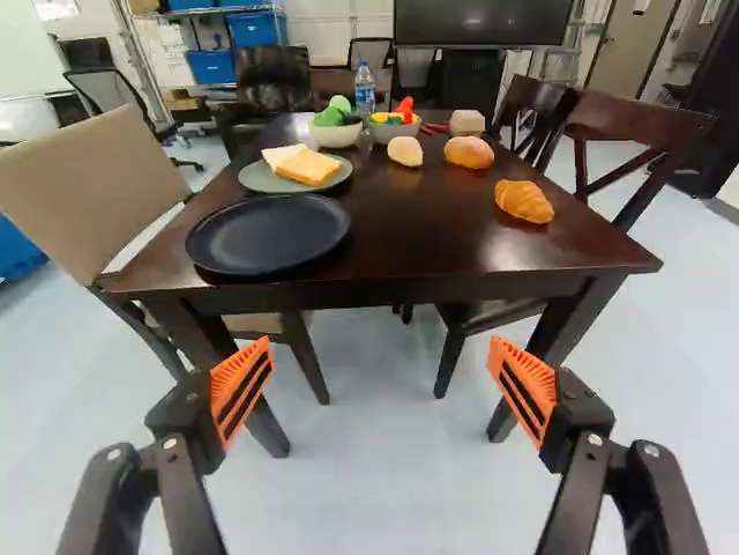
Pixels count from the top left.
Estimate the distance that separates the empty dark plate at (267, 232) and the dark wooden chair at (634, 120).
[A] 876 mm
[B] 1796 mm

[A] 876 mm

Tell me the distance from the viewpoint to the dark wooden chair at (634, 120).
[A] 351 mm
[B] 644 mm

[B] 644 mm

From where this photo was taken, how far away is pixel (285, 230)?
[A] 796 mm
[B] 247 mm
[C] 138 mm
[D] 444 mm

[D] 444 mm

